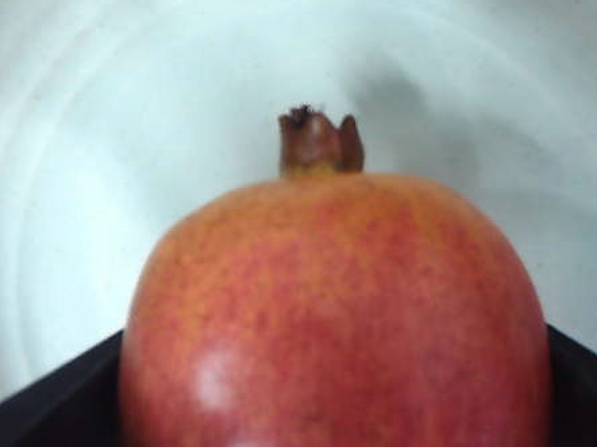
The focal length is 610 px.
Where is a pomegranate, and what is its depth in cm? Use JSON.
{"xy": [336, 343], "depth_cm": 8.1}
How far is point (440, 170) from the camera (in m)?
0.144
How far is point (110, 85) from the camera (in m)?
0.149
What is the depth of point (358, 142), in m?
0.114
